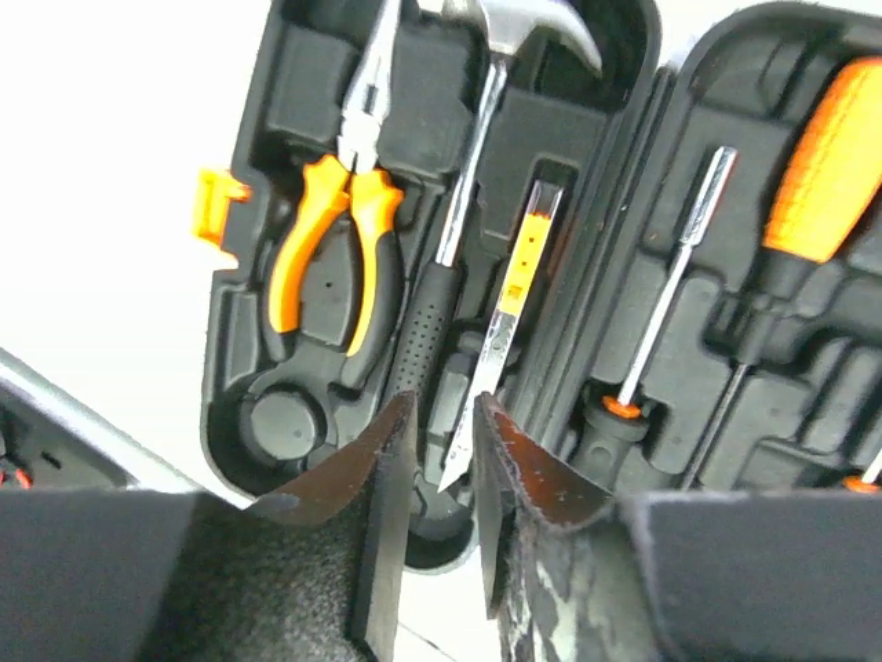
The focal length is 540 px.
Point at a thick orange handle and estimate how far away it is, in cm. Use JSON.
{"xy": [325, 200], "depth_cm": 22.0}
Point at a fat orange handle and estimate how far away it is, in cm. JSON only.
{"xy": [831, 182], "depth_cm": 17.5}
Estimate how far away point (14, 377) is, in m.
0.317
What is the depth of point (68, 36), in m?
0.259
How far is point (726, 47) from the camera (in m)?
0.178
